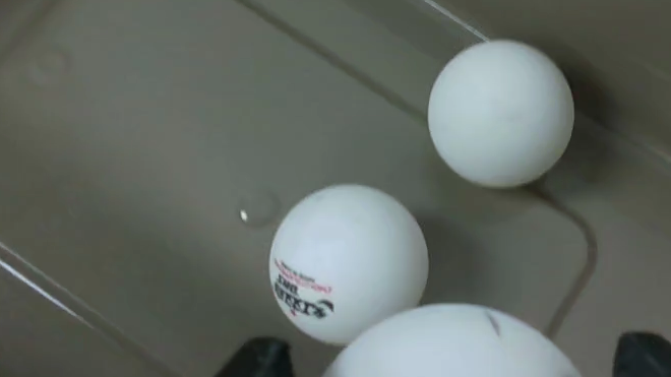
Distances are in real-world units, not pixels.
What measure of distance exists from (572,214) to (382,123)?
0.196 feet

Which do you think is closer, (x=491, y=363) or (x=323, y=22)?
(x=491, y=363)

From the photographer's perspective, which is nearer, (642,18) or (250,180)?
(642,18)

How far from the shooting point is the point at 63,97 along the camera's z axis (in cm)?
26.5

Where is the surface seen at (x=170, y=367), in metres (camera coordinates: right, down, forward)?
(-0.042, 0.045, 0.241)

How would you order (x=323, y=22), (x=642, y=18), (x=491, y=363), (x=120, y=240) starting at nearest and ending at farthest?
1. (x=491, y=363)
2. (x=642, y=18)
3. (x=120, y=240)
4. (x=323, y=22)

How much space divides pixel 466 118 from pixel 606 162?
5.5 centimetres

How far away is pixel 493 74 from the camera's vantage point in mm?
228

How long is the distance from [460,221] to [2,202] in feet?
0.402

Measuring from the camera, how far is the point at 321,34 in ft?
0.892

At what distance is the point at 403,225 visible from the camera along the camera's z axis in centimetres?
21.8

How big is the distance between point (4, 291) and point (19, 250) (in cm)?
1.1

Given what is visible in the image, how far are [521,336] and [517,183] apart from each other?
0.414ft

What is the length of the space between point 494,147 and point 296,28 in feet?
0.252

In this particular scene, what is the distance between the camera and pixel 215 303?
9.71 inches

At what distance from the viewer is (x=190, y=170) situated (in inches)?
10.17

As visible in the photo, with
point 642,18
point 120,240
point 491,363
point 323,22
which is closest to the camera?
point 491,363

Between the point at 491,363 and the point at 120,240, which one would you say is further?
the point at 120,240

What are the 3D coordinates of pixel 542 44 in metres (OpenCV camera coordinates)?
(0.061, -0.042, 0.266)

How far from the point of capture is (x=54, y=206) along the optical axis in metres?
0.255

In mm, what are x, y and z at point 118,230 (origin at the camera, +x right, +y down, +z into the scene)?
(-57, 11, 253)

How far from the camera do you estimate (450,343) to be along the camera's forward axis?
113 millimetres

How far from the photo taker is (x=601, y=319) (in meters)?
0.245
